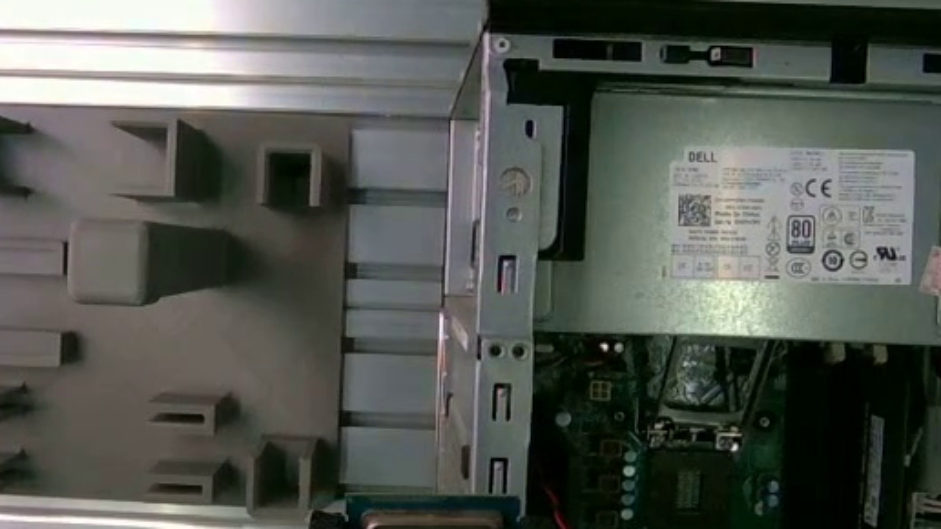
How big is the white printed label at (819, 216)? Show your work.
Actual size ≈ 7.7 cm
Endpoints: (669, 213), (912, 218)
Size in the image = √((912 - 669)² + (218 - 213)²) = 243 px
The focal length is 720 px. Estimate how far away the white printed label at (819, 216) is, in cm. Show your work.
Depth = focal length · actual size / size in the image = 720 · 7.7 / 243 = 22.8 cm
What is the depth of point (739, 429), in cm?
36.5
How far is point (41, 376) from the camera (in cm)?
38.3
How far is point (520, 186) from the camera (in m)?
0.21
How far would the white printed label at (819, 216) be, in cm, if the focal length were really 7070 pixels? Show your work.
Depth = focal length · actual size / size in the image = 7070 · 7.7 / 243 = 224.0 cm
